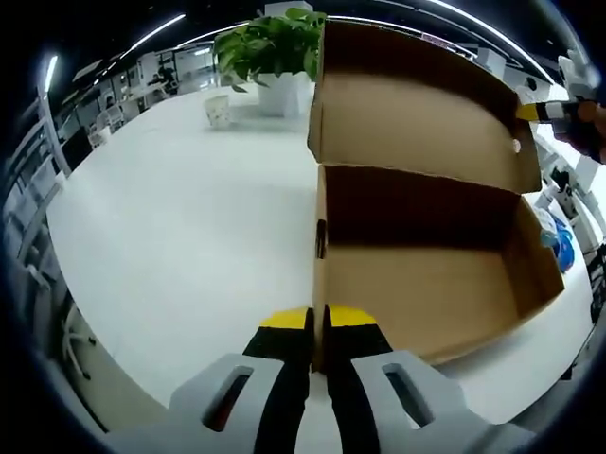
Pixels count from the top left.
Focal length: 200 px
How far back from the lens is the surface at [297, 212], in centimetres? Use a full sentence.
The distance from the camera to the surface at [297, 212] is 25.4 cm.

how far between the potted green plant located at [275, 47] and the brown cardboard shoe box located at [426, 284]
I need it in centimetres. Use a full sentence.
In the real scene, the potted green plant located at [275, 47] and the brown cardboard shoe box located at [426, 284] are separated by 50.4 cm, point to point.

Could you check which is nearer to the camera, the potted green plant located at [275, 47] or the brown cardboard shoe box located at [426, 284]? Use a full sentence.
Looking at the potted green plant located at [275, 47] and the brown cardboard shoe box located at [426, 284], what sits nearer the lens is the brown cardboard shoe box.

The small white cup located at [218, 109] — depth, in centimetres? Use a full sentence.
In this image, the depth of the small white cup located at [218, 109] is roughly 40.9 cm.

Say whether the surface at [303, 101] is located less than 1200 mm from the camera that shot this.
Yep.

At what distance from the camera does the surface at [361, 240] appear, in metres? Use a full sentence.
The estimated depth of the surface at [361, 240] from the camera is 0.220 m.

